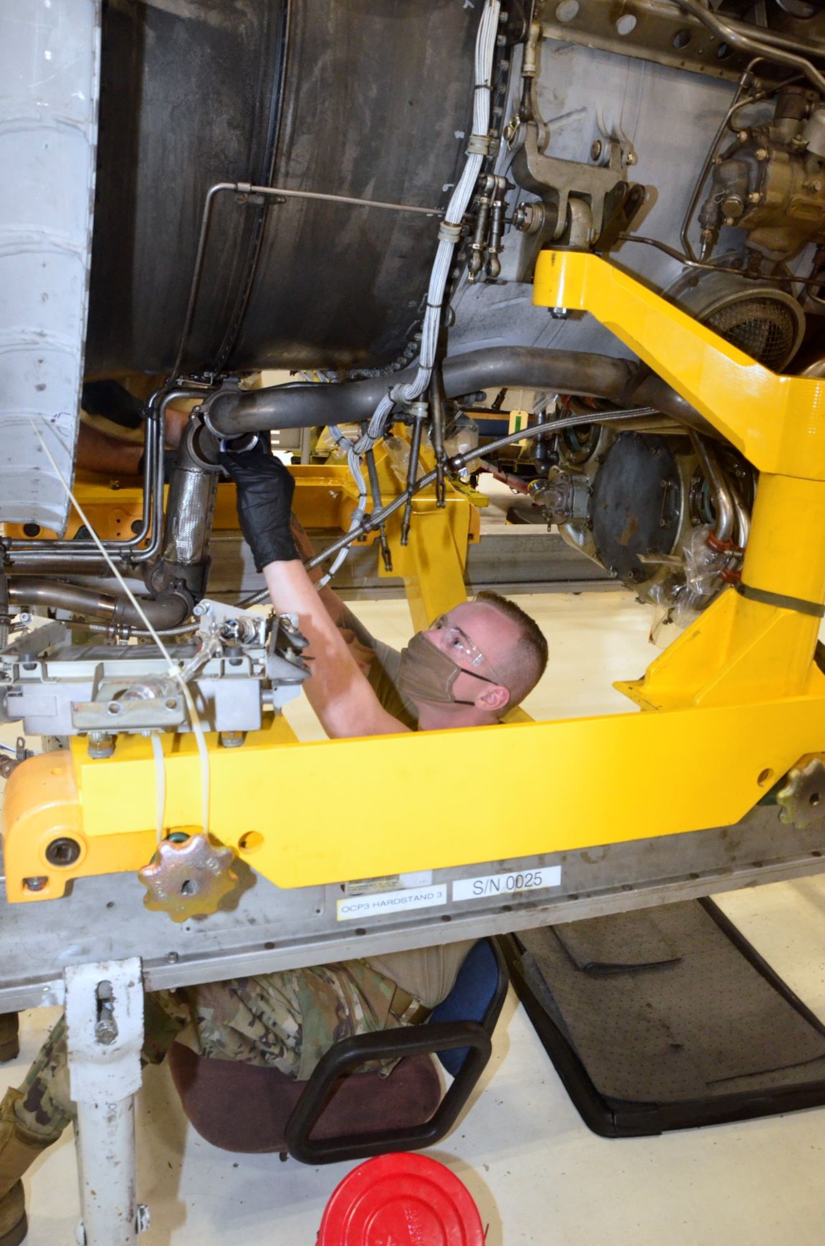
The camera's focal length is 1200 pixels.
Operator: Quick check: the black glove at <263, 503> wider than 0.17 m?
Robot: No.
